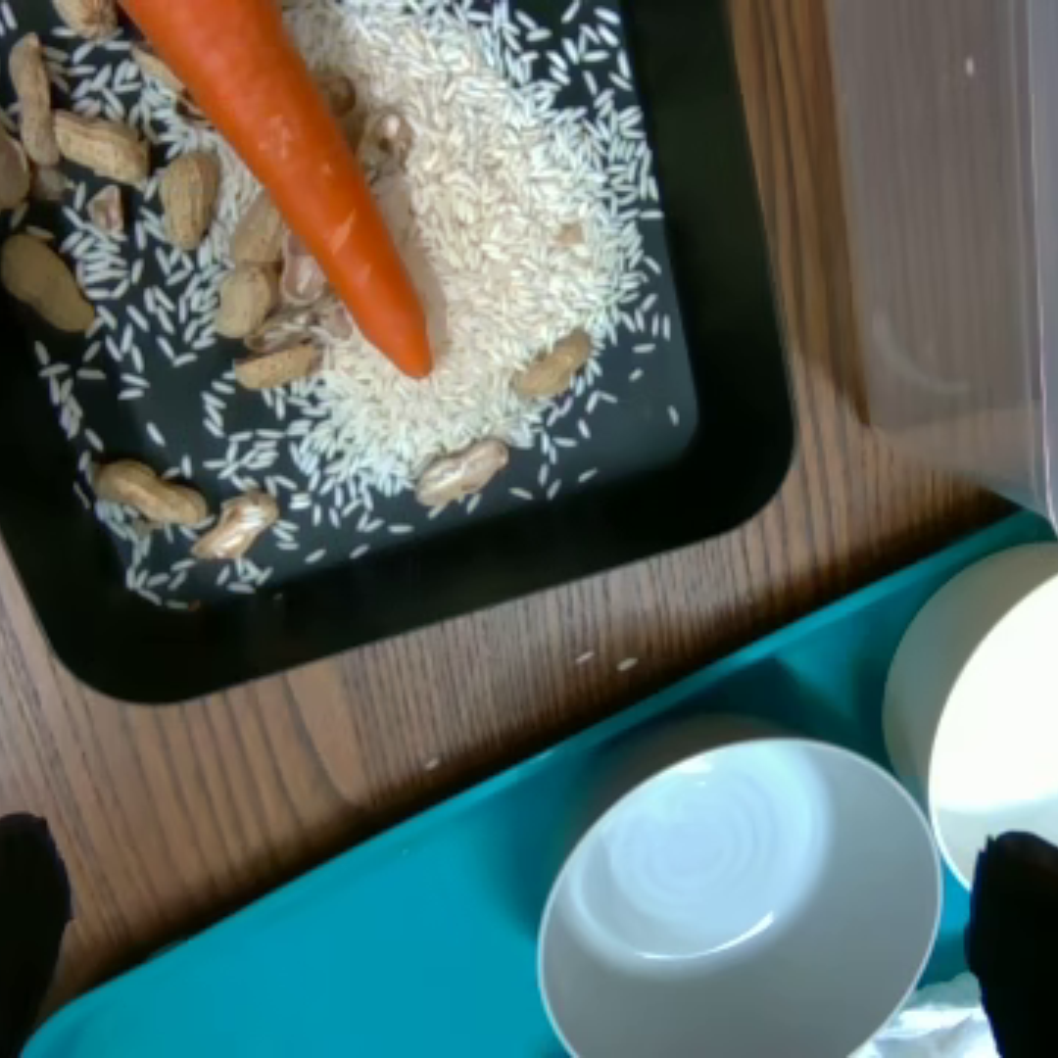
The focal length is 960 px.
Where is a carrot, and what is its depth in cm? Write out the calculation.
Position in the image: (298, 163)
Edges: (265, 192), (345, 132)
Size in pixels = √((345 − 265)² + (192 − 132)²) = 100 px
Real size ≈ 2.2 cm
Distance = focal length × real size ÷ size in pixels = 960 × 2.2 ÷ 100 = 21.1 cm
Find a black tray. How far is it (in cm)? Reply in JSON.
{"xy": [736, 442], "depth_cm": 25.9}
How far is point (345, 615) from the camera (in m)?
0.250
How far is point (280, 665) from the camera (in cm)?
23.6
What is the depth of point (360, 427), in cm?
25.4
